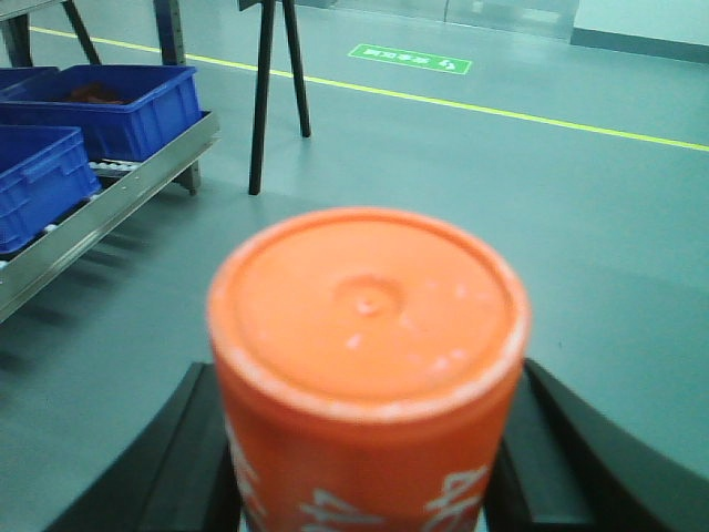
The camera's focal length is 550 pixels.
1. I'd like the distance from the camera to the surface at (37, 366). Give it in cm.
138.2 cm.
2. I'd like the distance from the camera to the capacitor seen at (365, 321). Give it in cm.
8.5 cm.
3. I'd like the distance from the camera to the surface at (297, 328). Give it in cm.
8.4 cm.
4. I'd like the distance from the camera to the surface at (237, 338). Give it in cm.
8.2 cm.
5. I'd like the distance from the camera to the surface at (449, 437). Give it in cm.
7.9 cm.
